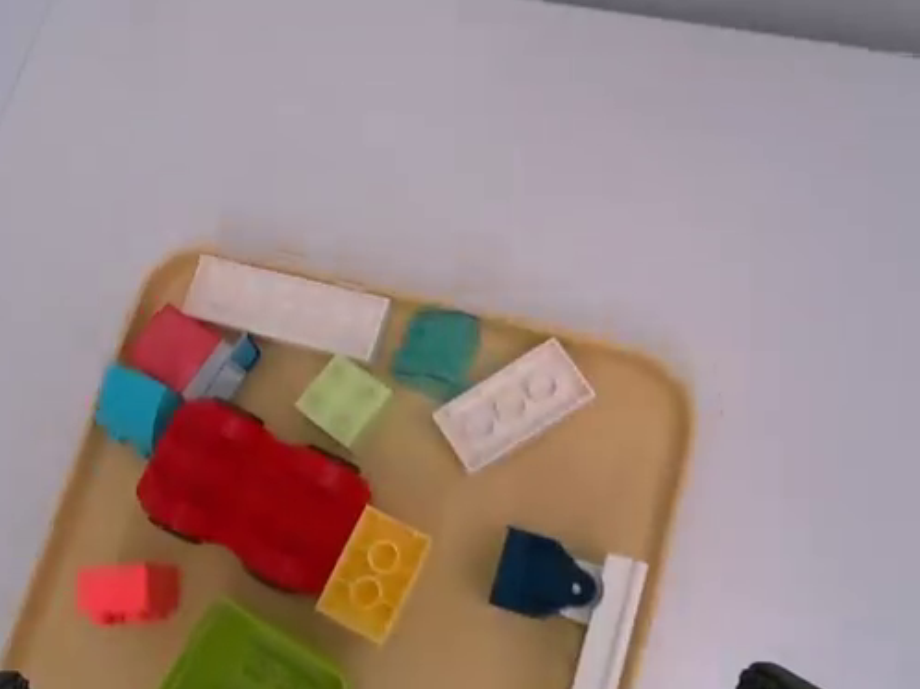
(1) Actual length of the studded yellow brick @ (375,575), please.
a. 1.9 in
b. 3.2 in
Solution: a
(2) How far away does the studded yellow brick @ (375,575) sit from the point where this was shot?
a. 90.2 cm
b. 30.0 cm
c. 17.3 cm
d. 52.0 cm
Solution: b
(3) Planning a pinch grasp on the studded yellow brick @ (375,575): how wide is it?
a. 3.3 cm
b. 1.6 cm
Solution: a
